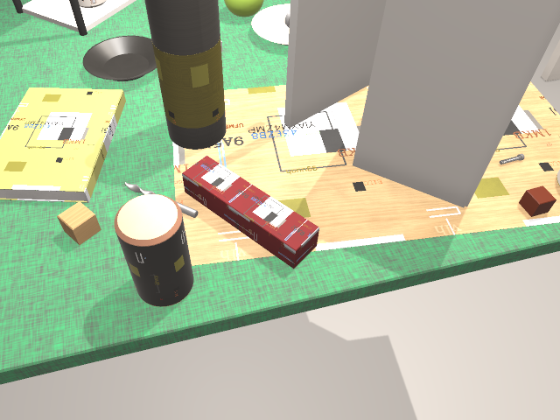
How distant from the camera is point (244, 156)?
702 millimetres

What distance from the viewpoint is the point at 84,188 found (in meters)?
0.621

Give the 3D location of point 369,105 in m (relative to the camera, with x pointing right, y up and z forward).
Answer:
(0.112, 0.131, 0.613)

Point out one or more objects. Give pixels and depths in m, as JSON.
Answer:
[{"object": "book", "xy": [52, 146], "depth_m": 0.671}, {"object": "box", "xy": [251, 211], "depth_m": 0.584}, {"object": "cube", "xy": [537, 201], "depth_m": 0.627}]

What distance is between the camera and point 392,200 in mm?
655

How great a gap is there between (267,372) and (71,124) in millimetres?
845

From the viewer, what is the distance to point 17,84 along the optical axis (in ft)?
2.624

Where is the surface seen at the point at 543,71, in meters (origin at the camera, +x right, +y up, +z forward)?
(1.161, 0.611, 2.187)

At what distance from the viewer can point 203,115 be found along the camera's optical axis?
66.6cm

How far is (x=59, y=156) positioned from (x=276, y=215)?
0.322 metres

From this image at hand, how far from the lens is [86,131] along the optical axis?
69.4 centimetres

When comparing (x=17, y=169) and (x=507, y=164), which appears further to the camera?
(x=507, y=164)

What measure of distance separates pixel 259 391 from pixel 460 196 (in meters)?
0.826

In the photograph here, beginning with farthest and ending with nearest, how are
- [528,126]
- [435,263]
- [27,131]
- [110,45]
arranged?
[110,45] → [528,126] → [27,131] → [435,263]

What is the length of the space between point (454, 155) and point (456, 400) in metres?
0.884

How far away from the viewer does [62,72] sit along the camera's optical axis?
2.712 ft

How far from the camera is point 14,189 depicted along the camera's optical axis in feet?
2.020
